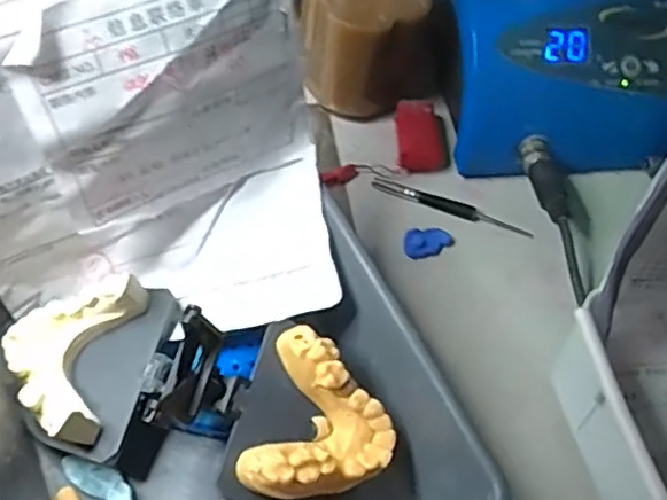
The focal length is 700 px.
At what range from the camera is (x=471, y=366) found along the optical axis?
13.05 inches

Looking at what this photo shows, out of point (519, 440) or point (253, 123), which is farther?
point (519, 440)

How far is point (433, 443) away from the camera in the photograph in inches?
10.20

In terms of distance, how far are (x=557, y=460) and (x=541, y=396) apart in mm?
29

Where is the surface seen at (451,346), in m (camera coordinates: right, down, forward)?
(0.057, 0.047, 0.338)

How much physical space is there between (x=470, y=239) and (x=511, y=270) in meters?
0.03

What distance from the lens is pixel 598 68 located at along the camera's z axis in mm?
371

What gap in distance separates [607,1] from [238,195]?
0.745 ft

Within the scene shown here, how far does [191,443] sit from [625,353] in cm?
18.1

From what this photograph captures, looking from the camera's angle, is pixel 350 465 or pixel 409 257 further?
pixel 409 257

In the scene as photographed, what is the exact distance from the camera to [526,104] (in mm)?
373

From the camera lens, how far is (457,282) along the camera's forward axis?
35.7cm

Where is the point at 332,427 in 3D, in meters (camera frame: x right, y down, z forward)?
(0.000, 0.070, 0.275)

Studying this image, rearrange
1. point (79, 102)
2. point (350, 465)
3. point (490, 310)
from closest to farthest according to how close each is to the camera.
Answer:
point (79, 102)
point (350, 465)
point (490, 310)

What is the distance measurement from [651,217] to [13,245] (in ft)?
0.78

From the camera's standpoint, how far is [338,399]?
0.27 metres

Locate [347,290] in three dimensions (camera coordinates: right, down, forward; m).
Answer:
(0.006, 0.017, 0.285)

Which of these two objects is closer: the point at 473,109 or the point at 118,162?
the point at 118,162

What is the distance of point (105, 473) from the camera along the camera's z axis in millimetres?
276

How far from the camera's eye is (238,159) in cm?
29.0

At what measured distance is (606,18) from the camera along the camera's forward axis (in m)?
0.37

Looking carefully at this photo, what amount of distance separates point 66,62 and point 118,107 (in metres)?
0.02

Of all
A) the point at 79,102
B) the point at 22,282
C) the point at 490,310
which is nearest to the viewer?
the point at 79,102
